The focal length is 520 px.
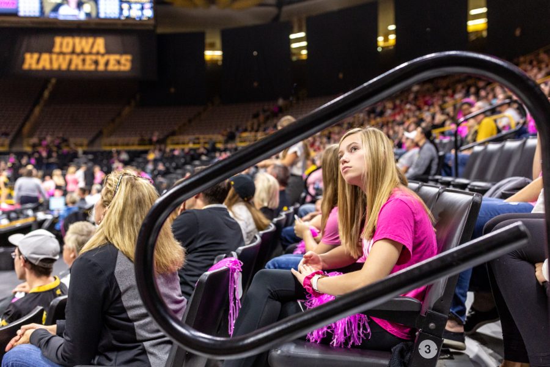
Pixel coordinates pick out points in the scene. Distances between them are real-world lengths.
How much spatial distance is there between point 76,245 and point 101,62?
15696mm

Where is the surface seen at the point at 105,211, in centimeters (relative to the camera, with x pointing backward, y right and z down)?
(-186, -61, 10)

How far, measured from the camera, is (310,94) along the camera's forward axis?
18375mm

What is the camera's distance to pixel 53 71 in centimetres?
1745

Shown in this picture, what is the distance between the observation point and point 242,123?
759 inches

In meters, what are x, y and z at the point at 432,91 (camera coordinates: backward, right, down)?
(-13.99, 4.25, -2.48)

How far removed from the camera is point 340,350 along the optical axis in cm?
156

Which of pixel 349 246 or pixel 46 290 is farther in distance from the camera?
pixel 46 290

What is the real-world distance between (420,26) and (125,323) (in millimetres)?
14582

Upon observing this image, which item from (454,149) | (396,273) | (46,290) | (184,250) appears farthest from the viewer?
(454,149)

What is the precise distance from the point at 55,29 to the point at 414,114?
12656mm

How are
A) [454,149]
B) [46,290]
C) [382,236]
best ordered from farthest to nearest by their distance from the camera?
1. [454,149]
2. [46,290]
3. [382,236]

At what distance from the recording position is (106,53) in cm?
1739

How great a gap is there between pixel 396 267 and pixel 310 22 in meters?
16.6

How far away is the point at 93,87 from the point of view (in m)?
21.7

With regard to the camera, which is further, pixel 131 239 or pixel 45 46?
pixel 45 46

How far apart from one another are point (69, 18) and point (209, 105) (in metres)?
6.50

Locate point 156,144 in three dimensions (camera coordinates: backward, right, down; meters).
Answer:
(-19.12, -4.37, -1.46)

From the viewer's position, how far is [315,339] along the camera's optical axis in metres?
1.64

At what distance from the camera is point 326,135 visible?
12477 millimetres

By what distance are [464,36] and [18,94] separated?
16.9 meters

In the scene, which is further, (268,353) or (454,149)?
(454,149)

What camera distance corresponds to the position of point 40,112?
2083 cm
